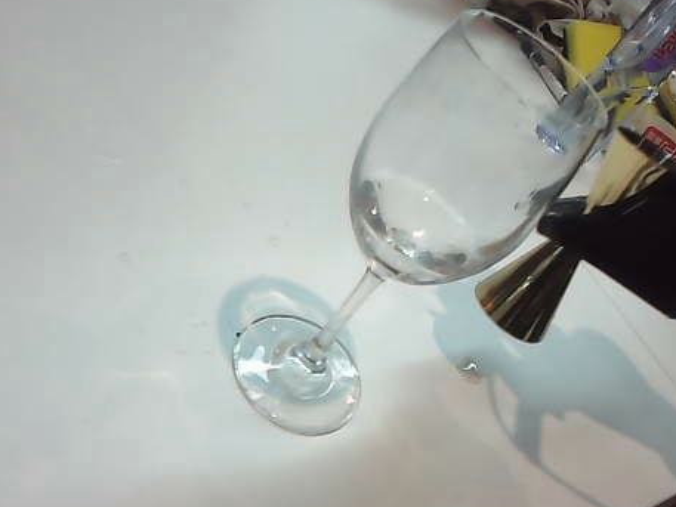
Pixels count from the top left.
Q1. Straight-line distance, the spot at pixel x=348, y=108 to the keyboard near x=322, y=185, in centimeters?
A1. I can't spot any keyboard.

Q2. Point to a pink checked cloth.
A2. This photo doesn't show any pink checked cloth.

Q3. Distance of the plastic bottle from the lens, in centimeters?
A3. 60.5 centimetres

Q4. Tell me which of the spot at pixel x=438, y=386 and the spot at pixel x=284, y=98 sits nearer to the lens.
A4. the spot at pixel x=438, y=386

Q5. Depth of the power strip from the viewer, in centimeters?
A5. I don't see any power strip in this image.

